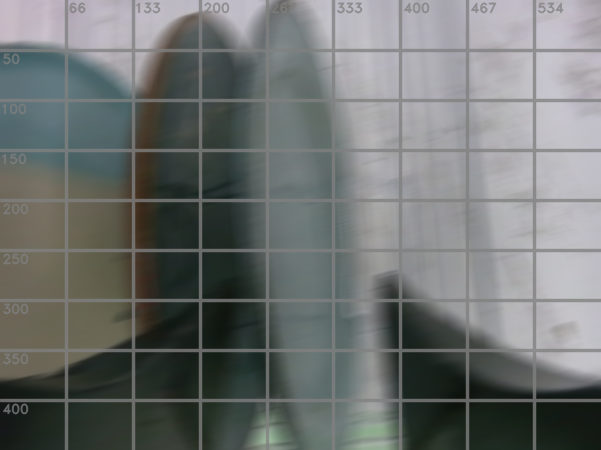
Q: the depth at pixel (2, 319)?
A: about 7.6 inches
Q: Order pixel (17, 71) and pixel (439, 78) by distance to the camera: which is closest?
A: pixel (17, 71)
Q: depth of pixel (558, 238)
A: about 13.5 inches
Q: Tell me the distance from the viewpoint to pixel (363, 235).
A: about 13.6 inches
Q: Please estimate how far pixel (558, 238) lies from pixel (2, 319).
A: about 14.8 inches
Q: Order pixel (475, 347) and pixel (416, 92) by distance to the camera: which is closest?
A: pixel (475, 347)
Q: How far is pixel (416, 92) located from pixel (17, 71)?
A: about 11.3 inches
